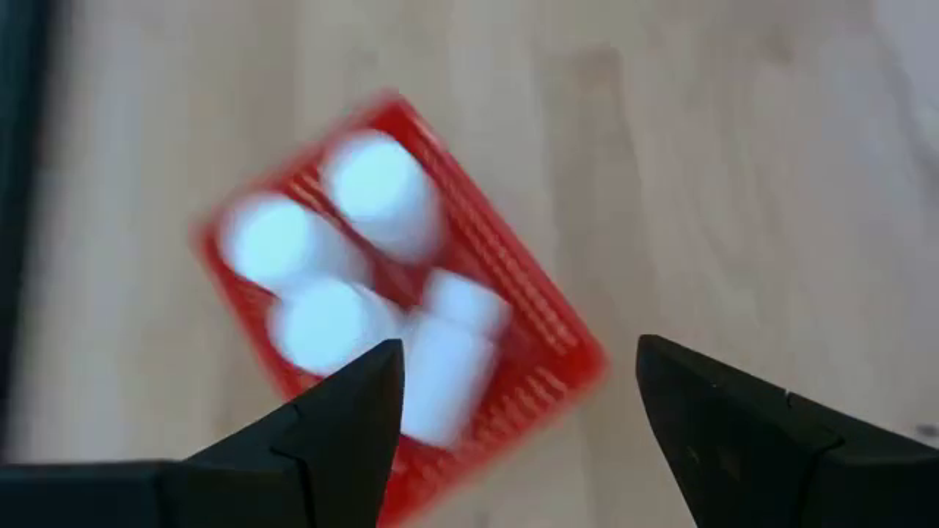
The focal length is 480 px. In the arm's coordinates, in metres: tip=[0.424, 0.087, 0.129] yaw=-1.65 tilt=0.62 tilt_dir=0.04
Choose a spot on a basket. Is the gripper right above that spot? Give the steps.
Basket: pixel (550, 330)
Going straight down, the gripper lands at: (517, 374)
Offset right in the picture ≈ 0.015 m
Offset up in the picture ≈ 0.017 m
Picture right, in the arm's axes = (cos(yaw), sin(yaw)) = (cos(-1.65), sin(-1.65)) = (-0.079, -0.997)
Picture up, in the arm's axes = (-sin(yaw), cos(yaw)) = (0.997, -0.079)
Move = offset right × picture right + offset up × picture up = 0.015 × (-0.079, -0.997) + 0.017 × (0.997, -0.079) = (0.016, -0.016) m
New position = tip + move = (0.424, 0.087) + (0.016, -0.016) = (0.440, 0.071) m
Length of the move = √(0.016² + (-0.016)²) = 0.023 m
Lined up (within 0.02 m)? 0.023 ≥ 0.02, so no
